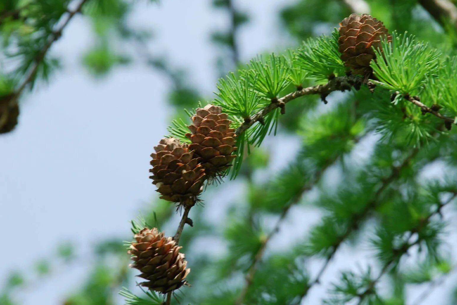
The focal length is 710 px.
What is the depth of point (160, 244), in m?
0.27
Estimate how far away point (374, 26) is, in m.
0.30
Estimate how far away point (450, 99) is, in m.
0.28
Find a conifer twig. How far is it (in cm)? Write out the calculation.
Pixel: (359, 220)
Opposite edges: (296, 303), (414, 148)
Size in pixels = sqrt((414 - 296)^2 + (303 - 148)^2) = 195 px
Actual size ≈ 11.0 cm
Distance from the camera = focal length * actual size / size in pixels = 710 * 11.0 / 195 = 40.1 cm
